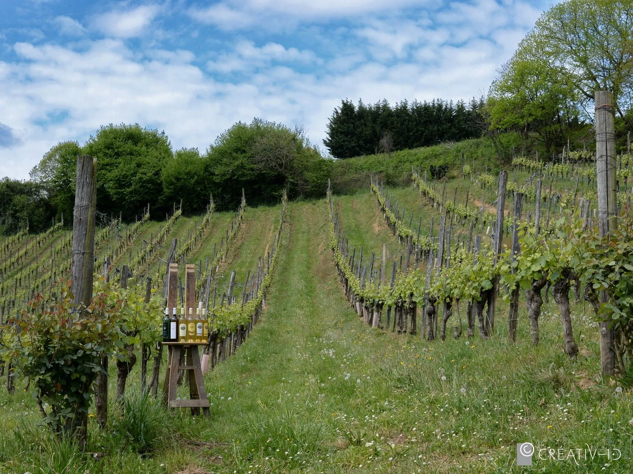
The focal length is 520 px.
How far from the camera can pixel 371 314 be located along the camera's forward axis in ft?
58.6

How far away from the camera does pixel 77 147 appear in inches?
2345

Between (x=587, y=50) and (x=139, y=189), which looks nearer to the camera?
(x=587, y=50)

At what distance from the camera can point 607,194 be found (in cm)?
564

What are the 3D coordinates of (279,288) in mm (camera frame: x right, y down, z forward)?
(-1889, 2651, 26875)

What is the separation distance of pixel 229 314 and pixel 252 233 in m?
24.8

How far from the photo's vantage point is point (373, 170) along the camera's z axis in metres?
49.5

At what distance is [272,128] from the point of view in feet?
175

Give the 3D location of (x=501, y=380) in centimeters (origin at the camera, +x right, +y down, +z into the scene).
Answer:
(203, 157, 572)

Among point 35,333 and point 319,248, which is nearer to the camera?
point 35,333

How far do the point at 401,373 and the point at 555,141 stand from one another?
1622 inches

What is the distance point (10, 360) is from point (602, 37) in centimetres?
4435

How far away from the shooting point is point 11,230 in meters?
52.8

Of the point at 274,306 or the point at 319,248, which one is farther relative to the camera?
the point at 319,248

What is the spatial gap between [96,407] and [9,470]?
1.42m

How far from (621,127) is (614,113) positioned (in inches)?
1434

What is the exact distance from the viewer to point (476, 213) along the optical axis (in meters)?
26.6

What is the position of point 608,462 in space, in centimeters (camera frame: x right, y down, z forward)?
(212, 164, 379)

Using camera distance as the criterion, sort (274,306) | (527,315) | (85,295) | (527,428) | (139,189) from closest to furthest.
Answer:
(527,428)
(85,295)
(527,315)
(274,306)
(139,189)

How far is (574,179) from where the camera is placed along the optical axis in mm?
28656

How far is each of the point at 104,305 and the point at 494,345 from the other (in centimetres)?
506

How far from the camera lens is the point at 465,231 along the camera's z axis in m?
25.7

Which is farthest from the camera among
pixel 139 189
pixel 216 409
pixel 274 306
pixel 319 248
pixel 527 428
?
pixel 139 189
